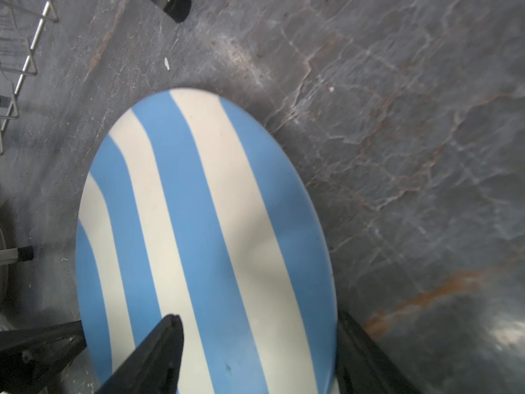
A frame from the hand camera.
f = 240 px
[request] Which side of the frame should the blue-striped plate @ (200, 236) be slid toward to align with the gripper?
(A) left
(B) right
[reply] B
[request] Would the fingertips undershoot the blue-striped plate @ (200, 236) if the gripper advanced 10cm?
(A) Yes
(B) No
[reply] B
